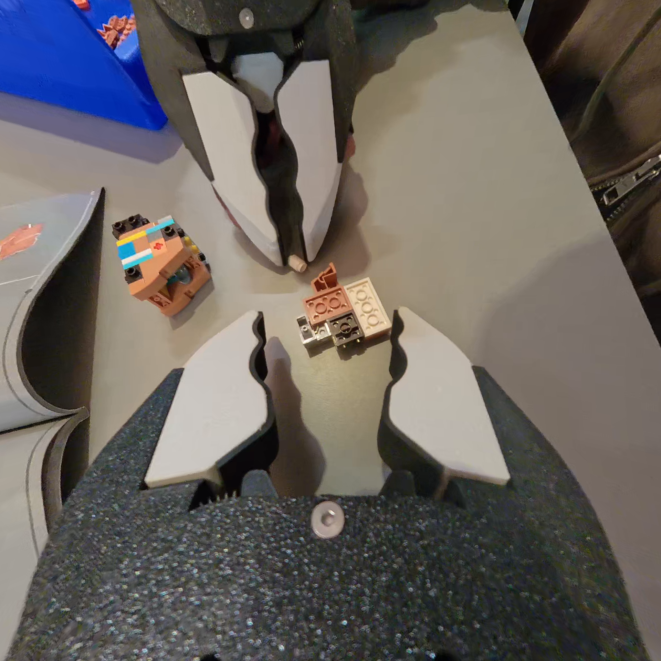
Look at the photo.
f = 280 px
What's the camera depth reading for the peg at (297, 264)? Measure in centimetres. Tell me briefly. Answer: The camera is 16.9 cm from the peg at (297, 264).
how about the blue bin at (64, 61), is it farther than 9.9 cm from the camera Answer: yes
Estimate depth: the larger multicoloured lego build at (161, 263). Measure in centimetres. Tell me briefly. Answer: Roughly 14.4 cm from the viewpoint.
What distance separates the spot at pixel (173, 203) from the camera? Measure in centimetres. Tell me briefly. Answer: Depth: 19.9 cm.
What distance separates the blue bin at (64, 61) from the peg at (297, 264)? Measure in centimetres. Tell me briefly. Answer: The distance is about 21.2 cm.
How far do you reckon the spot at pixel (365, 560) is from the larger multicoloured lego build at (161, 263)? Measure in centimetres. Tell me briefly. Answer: It's about 15.4 cm.
